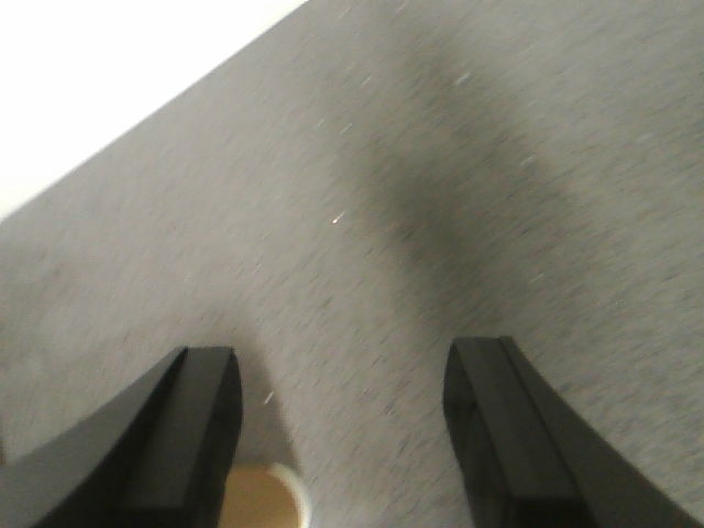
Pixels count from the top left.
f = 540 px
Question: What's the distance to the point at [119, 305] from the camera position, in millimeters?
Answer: 503 mm

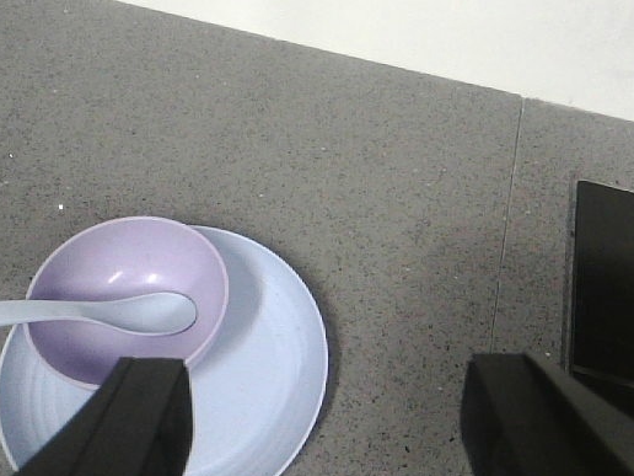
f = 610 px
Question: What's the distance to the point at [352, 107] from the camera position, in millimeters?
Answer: 615 mm

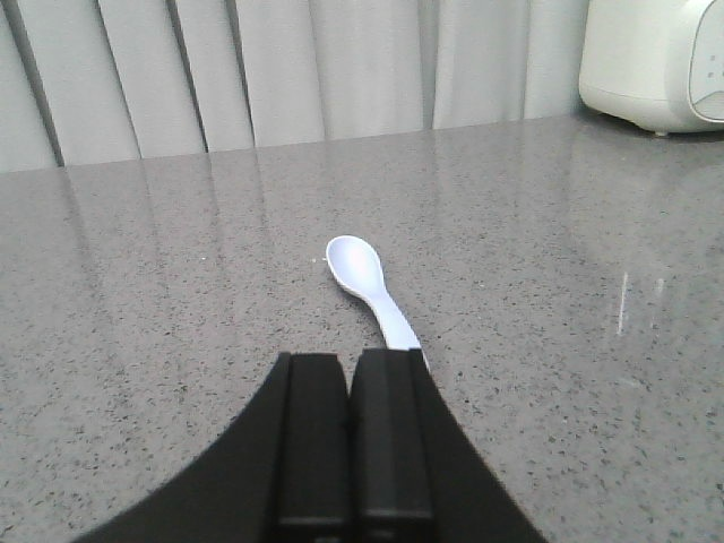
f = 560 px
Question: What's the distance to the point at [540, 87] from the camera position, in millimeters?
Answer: 733 mm

